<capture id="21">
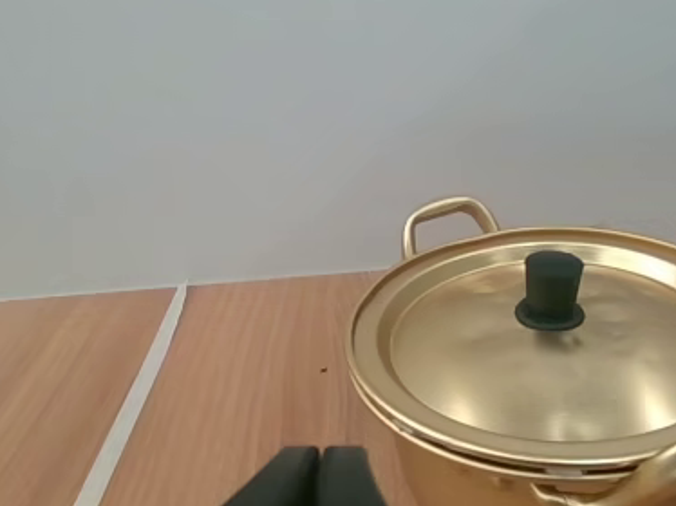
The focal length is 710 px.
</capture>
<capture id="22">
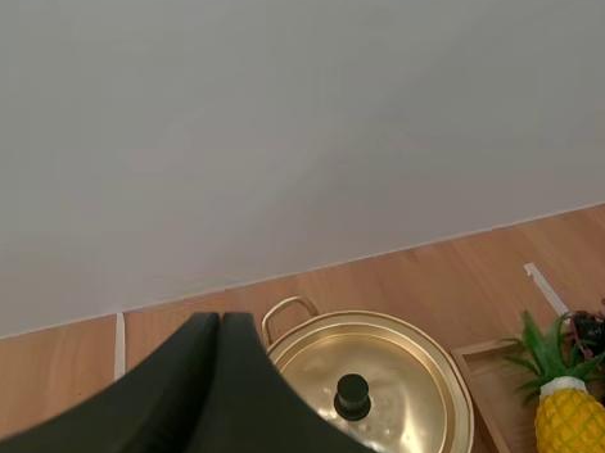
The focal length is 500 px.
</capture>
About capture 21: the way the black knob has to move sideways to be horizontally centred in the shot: left.
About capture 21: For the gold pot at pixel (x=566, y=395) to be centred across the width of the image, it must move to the left.
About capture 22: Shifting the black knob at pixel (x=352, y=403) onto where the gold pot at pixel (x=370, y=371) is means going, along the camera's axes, 2.0 cm to the right, 1.0 cm up and 3.9 cm forward.
